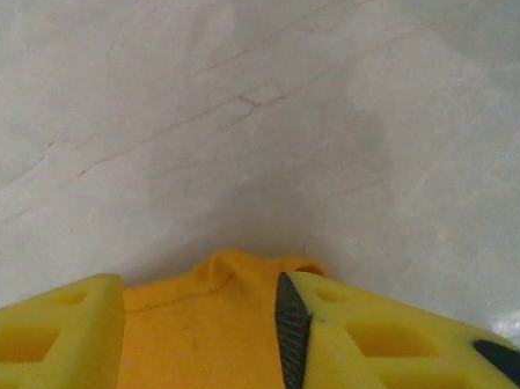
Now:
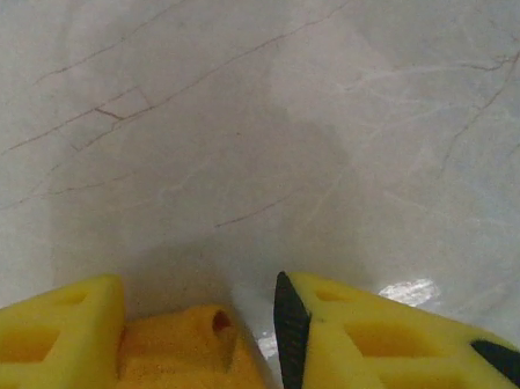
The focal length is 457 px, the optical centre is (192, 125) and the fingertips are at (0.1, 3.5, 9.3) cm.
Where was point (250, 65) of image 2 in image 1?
[364, 64]
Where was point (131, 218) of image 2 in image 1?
[261, 185]
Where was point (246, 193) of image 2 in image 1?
[350, 173]
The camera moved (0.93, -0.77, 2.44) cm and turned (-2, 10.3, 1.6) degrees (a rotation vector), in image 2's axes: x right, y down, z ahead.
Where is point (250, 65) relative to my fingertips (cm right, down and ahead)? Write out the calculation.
Same point in image 1: (364, 64)
Lens distortion: small
With the camera's turn undone = (364, 64) rotated by (2, -10.3, -1.6) degrees = (274, 48)
Parallax in x = 274 - 250 = 24 px
Pixels from centre = 274 - 192 = 82 px
Depth = (focal length * move right - pixels from centre * move ahead) / parallax = (457 * 0.93 - 82 * 2.44) / 24 = (425.01 - 200.08) / 24 = 224.93 / 24 = 9.4 cm
Right of the camera = (x - centre x) * depth / focal length = (250 - 192) * 9.4 / 457 = 1.2 cm
Down from the camera = (y - centre y) * depth / focal length = (65 - 125) * 9.4 / 457 = -1.2 cm
Offset = (right, down, depth) - fingertips = (1.2, -1.2, 9.4) - (0.1, 3.5, 9.3) = (1.1, -4.7, 0.1) cm
If I closed now, would that point be between the fingertips? no
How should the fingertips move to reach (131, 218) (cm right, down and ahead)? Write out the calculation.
Same point in image 1: (261, 185)
Lens distortion: small
With the camera's turn undone = (261, 185) rotated by (2, -10.3, -1.6) degrees = (180, 167)
Parallax in y = 167 - 218 = -51 px
Pixels from centre = 167 - 125 = 42 px
Depth = (focal length * move down - pixels from centre * move ahead) / parallax = (457 * (-0.77) - 42 * 2.44) / (-51) = (-351.89 - 102.48) / (-51) = -454.37 / (-51) = 8.9 cm
Right of the camera = (x - centre x) * depth / focal length = (131 - 192) * 8.9 / 457 = -1.2 cm
Down from the camera = (y - centre y) * depth / focal length = (218 - 125) * 8.9 / 457 = 1.8 cm
Offset = (right, down, depth) - fingertips = (-1.2, 1.8, 8.9) - (0.1, 3.5, 9.3) = (-1.3, -1.7, -0.4) cm
If I closed now, would that point be between the fingertips? maybe
